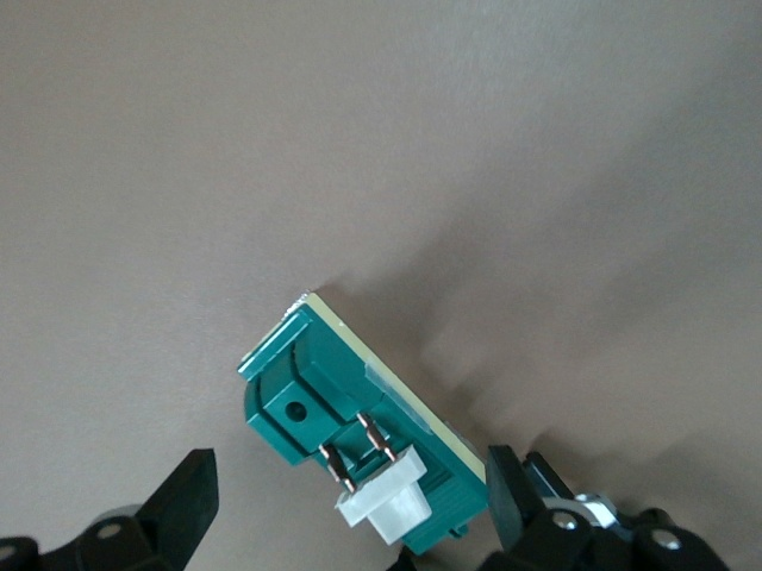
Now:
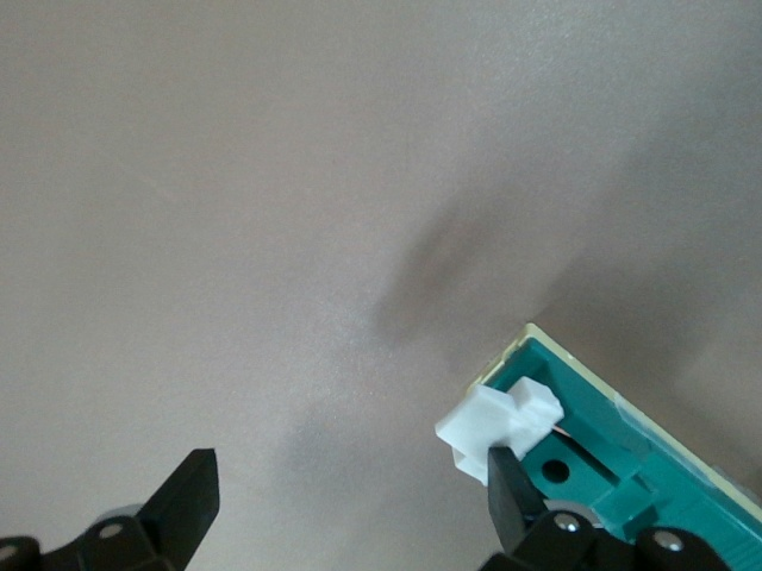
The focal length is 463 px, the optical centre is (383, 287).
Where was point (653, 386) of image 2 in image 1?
[406, 353]
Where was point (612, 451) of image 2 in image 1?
[340, 396]
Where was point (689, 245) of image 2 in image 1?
[438, 240]
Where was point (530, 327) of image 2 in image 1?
[310, 296]
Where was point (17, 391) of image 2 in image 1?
out of view
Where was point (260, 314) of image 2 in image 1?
[73, 262]
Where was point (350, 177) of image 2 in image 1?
[167, 143]
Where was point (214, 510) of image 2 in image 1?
on the gripper
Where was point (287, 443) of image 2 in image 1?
[94, 388]
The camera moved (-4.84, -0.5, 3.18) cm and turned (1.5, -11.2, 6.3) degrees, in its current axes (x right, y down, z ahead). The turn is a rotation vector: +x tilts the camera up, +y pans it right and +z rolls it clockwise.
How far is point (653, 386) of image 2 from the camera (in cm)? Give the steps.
In image 1: (406, 353)
Lens distortion: small
Corrected for the turn = (406, 353) rotated by (-1.5, 11.2, -6.3) degrees = (507, 360)
Disparity in x = 507 - 653 = -146 px
Pixels from centre = 507 - 383 = 124 px
Depth = (focal length · move right - pixels from centre · move ahead) / disparity = (463 · (-4.84) - 124 · 3.18) / (-146) = (-2240.92 - 394.32) / (-146) = -2635.24 / (-146) = 18.0 cm
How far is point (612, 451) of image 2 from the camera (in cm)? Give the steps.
In image 1: (340, 396)
Lens distortion: small
Corrected for the turn = (340, 396) rotated by (-1.5, 11.2, -6.3) degrees = (444, 408)
Disparity in x = 444 - 612 = -168 px
Pixels from centre = 444 - 383 = 61 px
Depth = (focal length · move right - pixels from centre · move ahead) / disparity = (463 · (-4.84) - 61 · 3.18) / (-168) = (-2240.92 - 193.98) / (-168) = -2434.9 / (-168) = 14.5 cm
